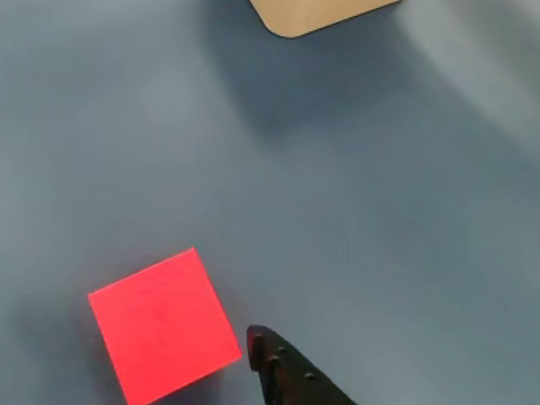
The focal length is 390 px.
Give the depth of the point at (306, 40) relative to the camera. (Unit: cm)
Answer:
21.8 cm or so.
Give the depth of the point at (96, 349) relative to the camera. (Unit: cm)
Answer:
14.8 cm or so.
Give the depth of the point at (289, 324) relative to the camera. (Unit: cm)
Answer:
16.9 cm or so.
Give the depth of the point at (525, 306) relative to the camera. (Unit: cm)
Answer:
20.0 cm or so.
Give the depth of the point at (432, 366) relative to the camera. (Unit: cm)
Answer:
18.1 cm or so.
need distance the point at (306, 40) to the point at (96, 349)
(Unit: cm)
Answer:
Roughly 18.6 cm in a straight line.
how far the point at (289, 324) from the point at (525, 306)
(Unit: cm)
Answer:
Around 10.7 cm, point to point.
